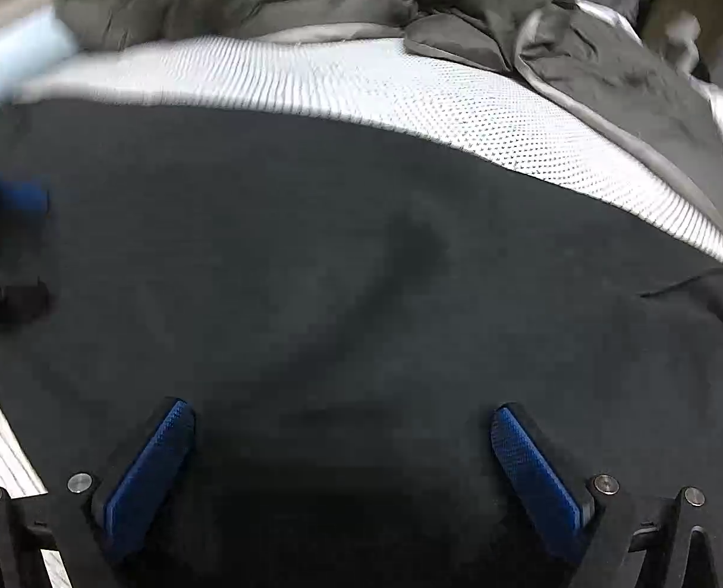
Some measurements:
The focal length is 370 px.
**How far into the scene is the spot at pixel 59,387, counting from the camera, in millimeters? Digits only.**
112

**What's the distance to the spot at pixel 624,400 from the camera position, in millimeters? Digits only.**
143

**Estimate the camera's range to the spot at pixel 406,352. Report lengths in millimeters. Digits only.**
149

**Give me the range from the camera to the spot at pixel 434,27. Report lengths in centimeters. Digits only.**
58.7

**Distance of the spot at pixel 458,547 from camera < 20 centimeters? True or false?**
True

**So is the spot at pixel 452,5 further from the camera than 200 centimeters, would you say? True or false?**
False

